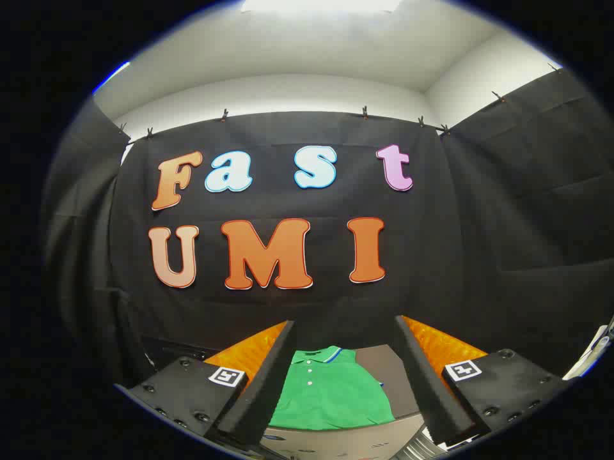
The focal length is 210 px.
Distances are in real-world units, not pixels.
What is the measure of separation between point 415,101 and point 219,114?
1.784 m

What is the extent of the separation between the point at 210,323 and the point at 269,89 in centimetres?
194.6

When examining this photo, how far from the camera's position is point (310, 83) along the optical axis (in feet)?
4.664

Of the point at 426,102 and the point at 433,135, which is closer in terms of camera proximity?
the point at 433,135

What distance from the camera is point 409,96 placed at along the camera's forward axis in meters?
1.487

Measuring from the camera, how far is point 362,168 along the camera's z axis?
1.030 meters

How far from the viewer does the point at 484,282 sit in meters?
0.786

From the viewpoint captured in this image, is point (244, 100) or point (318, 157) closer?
point (318, 157)

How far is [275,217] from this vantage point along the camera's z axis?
949 mm

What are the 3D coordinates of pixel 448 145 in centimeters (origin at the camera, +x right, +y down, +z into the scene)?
(93.0, -69.2, 108.2)

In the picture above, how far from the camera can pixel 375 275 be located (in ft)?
3.022

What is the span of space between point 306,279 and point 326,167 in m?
0.634

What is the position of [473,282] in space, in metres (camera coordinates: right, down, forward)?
(0.902, 0.332, 0.849)

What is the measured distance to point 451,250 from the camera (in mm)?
956

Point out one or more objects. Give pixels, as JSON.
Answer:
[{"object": "green polo shirt", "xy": [329, 397]}]

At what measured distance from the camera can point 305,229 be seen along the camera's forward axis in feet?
3.084

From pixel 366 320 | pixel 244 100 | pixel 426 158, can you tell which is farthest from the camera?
pixel 244 100

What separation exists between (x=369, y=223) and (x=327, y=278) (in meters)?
0.358
